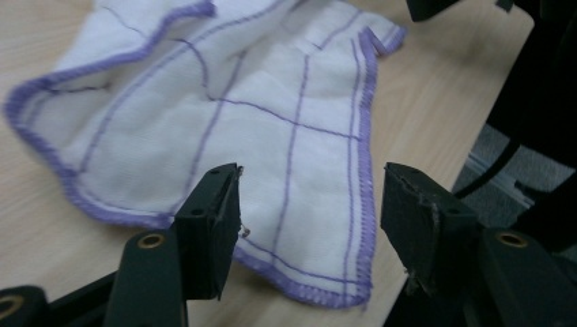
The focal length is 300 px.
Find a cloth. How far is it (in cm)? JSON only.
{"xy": [191, 86], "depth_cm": 17.6}
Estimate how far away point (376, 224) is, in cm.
15.4
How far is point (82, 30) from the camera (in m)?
0.18
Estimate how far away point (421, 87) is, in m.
0.24
